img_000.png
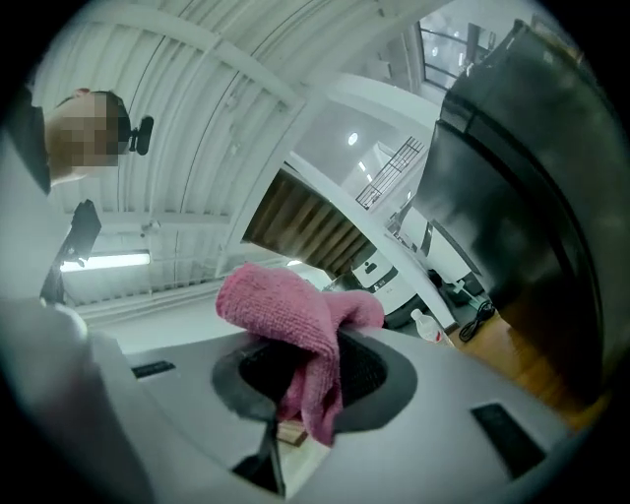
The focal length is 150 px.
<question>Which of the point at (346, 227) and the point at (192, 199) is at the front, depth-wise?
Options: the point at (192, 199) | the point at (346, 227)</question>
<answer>the point at (192, 199)</answer>
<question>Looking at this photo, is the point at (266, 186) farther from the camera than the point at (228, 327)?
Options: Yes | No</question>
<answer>No</answer>
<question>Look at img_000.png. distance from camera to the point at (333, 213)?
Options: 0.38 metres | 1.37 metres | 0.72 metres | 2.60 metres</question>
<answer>2.60 metres</answer>
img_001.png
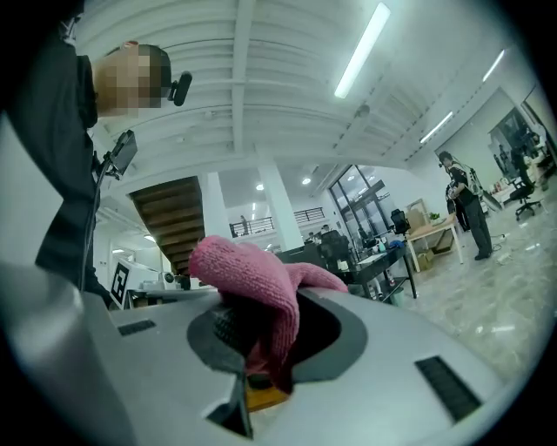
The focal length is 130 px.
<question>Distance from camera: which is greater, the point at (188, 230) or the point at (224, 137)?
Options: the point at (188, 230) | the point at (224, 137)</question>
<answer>the point at (188, 230)</answer>
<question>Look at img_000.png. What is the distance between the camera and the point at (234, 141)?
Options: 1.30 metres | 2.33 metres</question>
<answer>1.30 metres</answer>
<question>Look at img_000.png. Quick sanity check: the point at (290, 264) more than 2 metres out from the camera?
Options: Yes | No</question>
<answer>Yes</answer>
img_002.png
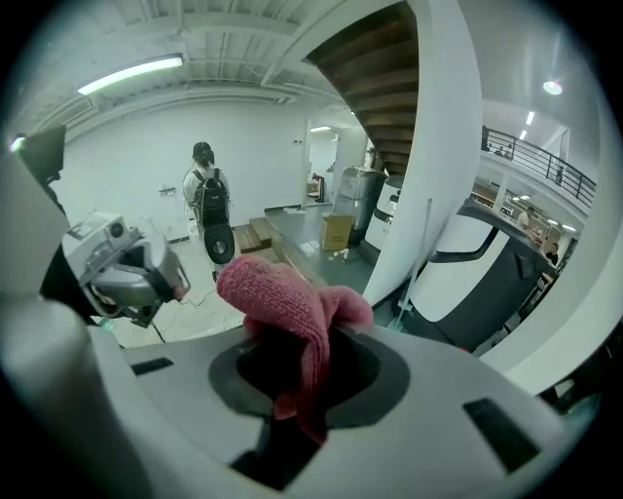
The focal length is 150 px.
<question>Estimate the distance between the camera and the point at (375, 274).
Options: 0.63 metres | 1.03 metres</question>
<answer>1.03 metres</answer>
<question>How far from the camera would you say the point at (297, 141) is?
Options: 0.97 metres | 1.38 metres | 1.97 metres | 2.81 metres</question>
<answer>2.81 metres</answer>
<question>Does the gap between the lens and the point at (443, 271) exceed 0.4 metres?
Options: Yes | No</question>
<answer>Yes</answer>
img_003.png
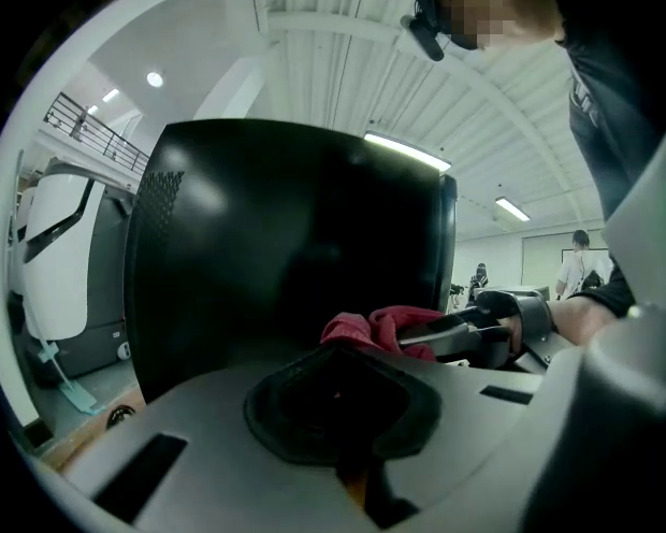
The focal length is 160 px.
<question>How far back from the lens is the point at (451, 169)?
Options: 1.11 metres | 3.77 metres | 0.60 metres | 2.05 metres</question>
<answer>2.05 metres</answer>
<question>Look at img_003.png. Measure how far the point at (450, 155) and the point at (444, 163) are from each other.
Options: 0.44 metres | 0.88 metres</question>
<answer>0.44 metres</answer>
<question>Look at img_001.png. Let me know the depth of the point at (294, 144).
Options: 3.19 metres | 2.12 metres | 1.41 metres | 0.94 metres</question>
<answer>2.12 metres</answer>
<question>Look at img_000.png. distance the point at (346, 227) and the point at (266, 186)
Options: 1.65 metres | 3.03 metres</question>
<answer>1.65 metres</answer>
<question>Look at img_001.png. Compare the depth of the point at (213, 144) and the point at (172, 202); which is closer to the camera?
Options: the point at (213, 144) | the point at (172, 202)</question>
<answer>the point at (213, 144)</answer>
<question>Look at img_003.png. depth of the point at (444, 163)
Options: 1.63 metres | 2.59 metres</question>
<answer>1.63 metres</answer>
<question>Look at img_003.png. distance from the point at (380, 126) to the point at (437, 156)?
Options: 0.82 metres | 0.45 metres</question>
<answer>0.82 metres</answer>
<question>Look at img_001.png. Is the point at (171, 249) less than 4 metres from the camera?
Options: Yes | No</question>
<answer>Yes</answer>
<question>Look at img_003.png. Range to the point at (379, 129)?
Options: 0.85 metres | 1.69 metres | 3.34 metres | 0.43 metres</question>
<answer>1.69 metres</answer>
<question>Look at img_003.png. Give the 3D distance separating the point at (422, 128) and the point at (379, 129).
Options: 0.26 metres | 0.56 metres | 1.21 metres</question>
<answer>0.56 metres</answer>
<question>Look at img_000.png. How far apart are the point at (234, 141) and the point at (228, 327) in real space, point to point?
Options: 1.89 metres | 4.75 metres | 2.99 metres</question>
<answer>2.99 metres</answer>
